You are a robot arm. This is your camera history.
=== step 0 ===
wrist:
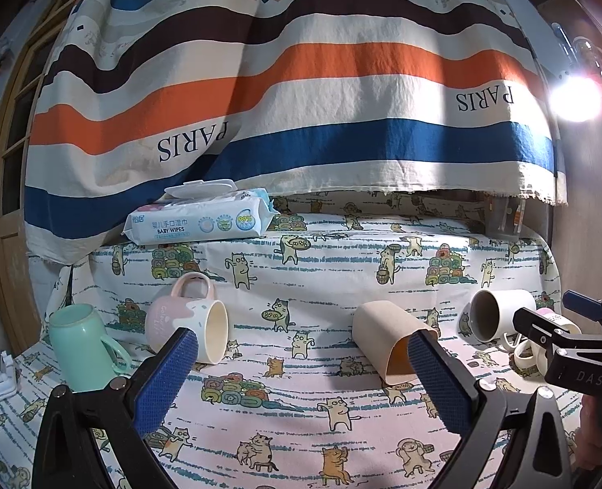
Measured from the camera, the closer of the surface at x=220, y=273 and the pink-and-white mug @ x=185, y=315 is the pink-and-white mug @ x=185, y=315.
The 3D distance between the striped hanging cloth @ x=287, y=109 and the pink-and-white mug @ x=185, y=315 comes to 30.4 centimeters.
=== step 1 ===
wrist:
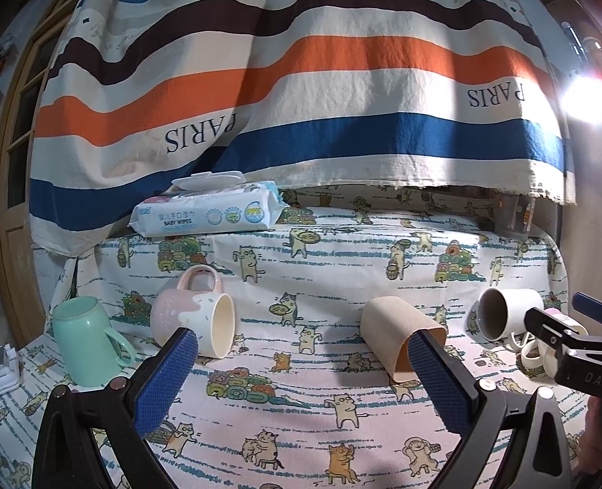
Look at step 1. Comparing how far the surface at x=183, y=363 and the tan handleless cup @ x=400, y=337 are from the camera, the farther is the tan handleless cup @ x=400, y=337.
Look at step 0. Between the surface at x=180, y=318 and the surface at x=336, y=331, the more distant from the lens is the surface at x=336, y=331.
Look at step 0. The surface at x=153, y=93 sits 24.3 centimeters from the camera.
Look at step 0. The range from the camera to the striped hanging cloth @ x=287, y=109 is 32.1 centimeters.
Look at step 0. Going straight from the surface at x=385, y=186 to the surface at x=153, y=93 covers 35.2 centimeters.
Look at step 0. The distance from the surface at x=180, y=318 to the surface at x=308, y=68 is 37.6 centimeters.
